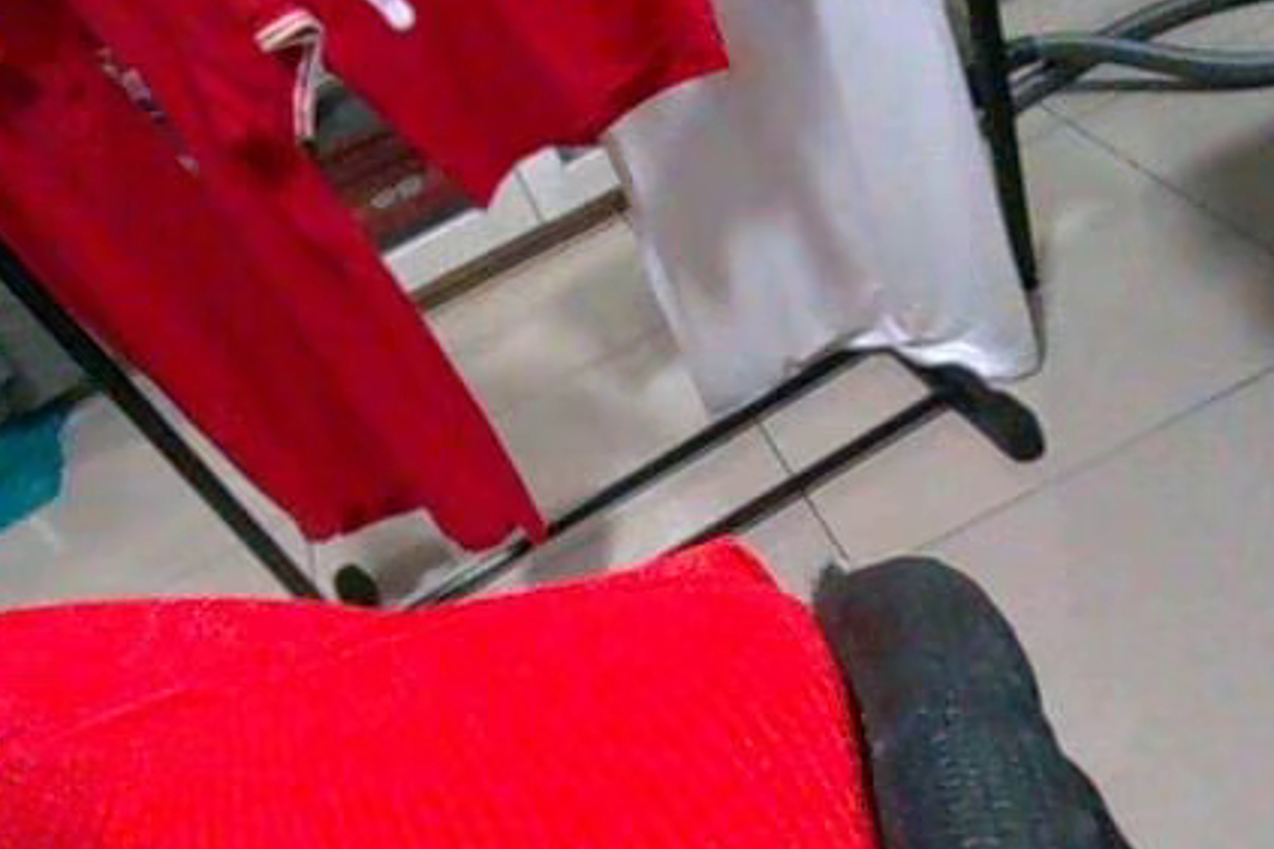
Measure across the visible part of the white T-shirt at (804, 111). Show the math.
Actual size ~ 29.4 cm
Opposite edges: (615, 155), (962, 76)
Size in the image = sqrt((962 - 615)**2 + (155 - 76)**2) = 356 px
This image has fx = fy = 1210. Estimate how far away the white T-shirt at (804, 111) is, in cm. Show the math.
Distance from the camera = focal length * actual size / size in the image = 1210 * 29.4 / 356 = 99.9 cm
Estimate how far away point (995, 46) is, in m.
0.992
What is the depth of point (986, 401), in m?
1.076
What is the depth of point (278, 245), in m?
0.829
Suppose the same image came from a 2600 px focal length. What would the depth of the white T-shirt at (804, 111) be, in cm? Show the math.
Distance from the camera = focal length * actual size / size in the image = 2600 * 29.4 / 356 = 214.7 cm
